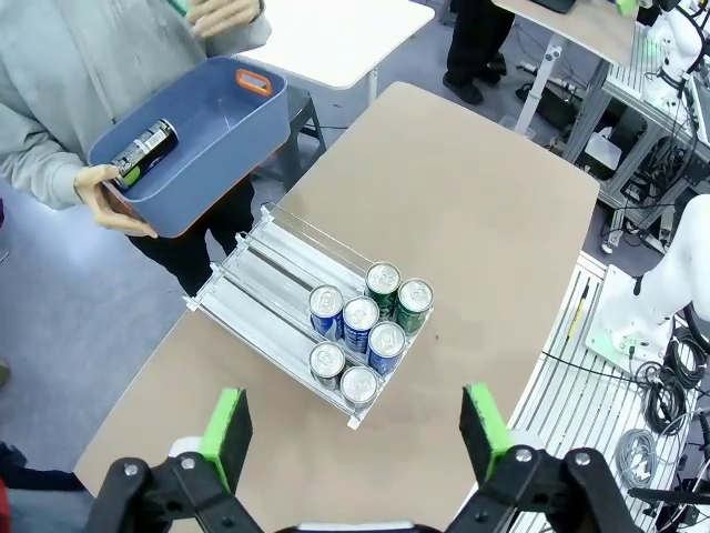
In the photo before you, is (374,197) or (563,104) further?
(563,104)

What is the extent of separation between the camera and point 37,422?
133.9 cm

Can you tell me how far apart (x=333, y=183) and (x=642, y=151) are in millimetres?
1522

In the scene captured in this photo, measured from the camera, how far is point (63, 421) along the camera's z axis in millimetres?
1362

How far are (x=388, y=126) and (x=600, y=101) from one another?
1.166 metres

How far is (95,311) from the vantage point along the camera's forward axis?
1.610 metres

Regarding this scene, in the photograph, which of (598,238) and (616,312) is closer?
(616,312)

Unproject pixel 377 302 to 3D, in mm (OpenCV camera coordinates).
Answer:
(32, 49, 598)

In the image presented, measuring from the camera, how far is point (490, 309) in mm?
713

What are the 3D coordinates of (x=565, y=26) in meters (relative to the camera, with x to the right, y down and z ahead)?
(0.839, -0.979, 1.242)

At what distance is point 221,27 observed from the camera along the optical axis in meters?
0.452

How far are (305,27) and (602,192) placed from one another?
1.630 metres

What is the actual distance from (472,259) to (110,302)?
1645 mm

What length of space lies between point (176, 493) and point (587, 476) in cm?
11.1

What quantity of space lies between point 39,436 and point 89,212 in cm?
121.8

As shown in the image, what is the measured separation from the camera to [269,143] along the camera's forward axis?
58.4 cm

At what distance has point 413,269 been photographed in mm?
746

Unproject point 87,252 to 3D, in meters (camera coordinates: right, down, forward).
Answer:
(-1.395, -0.088, 1.744)

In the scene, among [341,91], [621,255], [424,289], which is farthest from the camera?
[341,91]

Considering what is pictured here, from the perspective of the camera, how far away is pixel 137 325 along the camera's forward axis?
159.2 centimetres

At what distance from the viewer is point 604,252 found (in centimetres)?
177.2

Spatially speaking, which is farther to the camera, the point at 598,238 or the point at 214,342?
the point at 598,238

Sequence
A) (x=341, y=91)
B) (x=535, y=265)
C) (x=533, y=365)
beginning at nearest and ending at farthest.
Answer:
1. (x=533, y=365)
2. (x=535, y=265)
3. (x=341, y=91)
